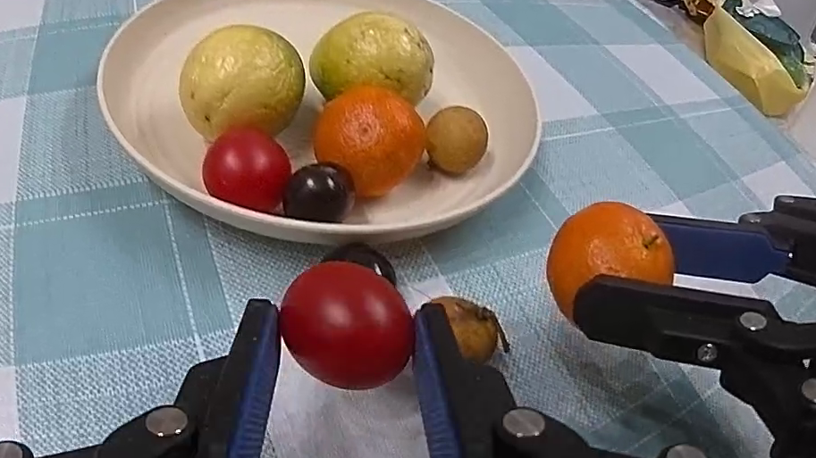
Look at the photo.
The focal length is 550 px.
If a horizontal line sweeps up the photo from its bottom edge, which would it touch first, the tomato seen at column 348, row 326 or the small brown fruit seen at column 457, row 137?
Answer: the tomato
Should a person facing the camera turn left to look at the plate seen at column 138, row 68?
Answer: no
After rotating the image 180 degrees, would the small brown fruit seen at column 457, row 137 be shown higher than the tomato seen at column 348, row 326?
Answer: no
